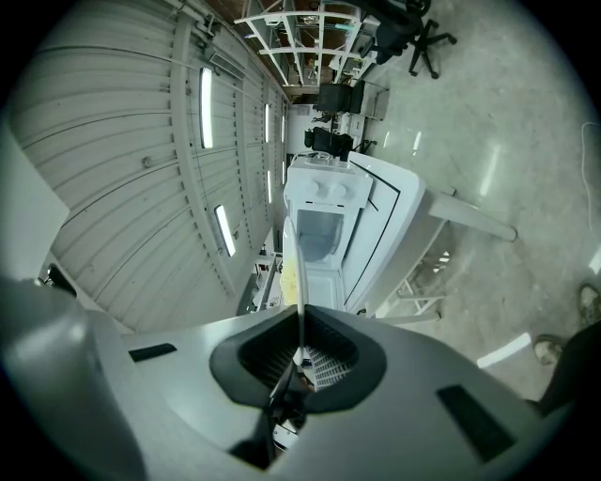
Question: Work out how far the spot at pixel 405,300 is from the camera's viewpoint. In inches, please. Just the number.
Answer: 25.7

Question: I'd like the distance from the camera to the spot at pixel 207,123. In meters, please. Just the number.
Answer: 1.451

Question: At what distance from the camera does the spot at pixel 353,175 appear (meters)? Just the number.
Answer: 0.349

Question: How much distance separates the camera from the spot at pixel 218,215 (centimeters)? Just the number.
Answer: 227.7

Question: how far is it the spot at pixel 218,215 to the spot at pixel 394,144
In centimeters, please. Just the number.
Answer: 286.0

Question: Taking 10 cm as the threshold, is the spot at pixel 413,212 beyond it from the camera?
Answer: yes

